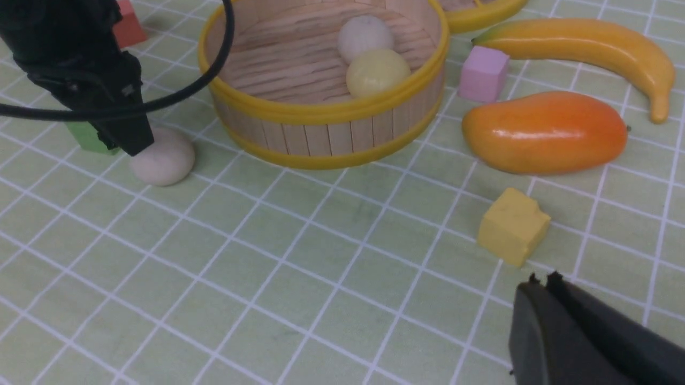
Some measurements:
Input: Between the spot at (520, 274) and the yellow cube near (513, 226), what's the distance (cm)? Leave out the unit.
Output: 3.9
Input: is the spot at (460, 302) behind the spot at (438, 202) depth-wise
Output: No
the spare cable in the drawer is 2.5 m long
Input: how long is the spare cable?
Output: 2.5 m
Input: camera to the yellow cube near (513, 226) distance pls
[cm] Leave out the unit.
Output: 33.0
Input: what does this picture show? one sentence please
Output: a robot gripper is over a green surface with a white grid, where there's a round wooden-looking container, some fake-looking fruit and a few colored blocks.
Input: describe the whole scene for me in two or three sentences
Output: a green surface marked with a white grid fills most of the view, with dark gripper parts and a black cable coming in at the edges. near the top is a round container with a yellow rim and pale rounded objects in it, and another pale one sits outside by the gripper. to the right are a banana shape, an orange papaya-like shape and some small blocks.
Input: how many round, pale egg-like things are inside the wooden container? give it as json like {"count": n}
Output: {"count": 2}
